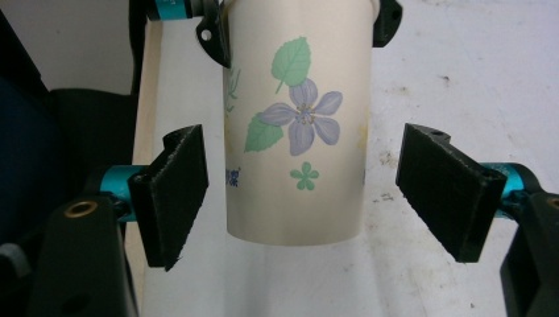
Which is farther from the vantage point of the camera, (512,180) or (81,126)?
(81,126)

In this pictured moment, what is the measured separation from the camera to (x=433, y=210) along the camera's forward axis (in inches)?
3.10

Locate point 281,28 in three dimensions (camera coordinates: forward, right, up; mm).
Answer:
(79, 1, 36)

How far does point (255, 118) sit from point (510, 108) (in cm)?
28.8

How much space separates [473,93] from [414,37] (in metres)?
0.080

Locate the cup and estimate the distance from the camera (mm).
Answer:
[297,99], 82 mm

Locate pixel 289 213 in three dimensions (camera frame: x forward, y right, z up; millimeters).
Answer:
(84, 3, -16)

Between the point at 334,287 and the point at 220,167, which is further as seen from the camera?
the point at 220,167

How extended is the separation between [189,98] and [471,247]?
20.4 cm

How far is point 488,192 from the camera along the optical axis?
0.215ft

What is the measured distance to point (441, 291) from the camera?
0.595 feet

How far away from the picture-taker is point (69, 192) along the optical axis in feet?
0.913

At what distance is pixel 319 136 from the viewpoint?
0.084 metres

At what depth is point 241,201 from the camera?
89 mm

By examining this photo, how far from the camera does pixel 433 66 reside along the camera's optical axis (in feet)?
0.904

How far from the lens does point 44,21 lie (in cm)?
100.6

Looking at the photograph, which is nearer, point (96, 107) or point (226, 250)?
point (226, 250)

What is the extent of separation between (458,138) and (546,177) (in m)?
0.076
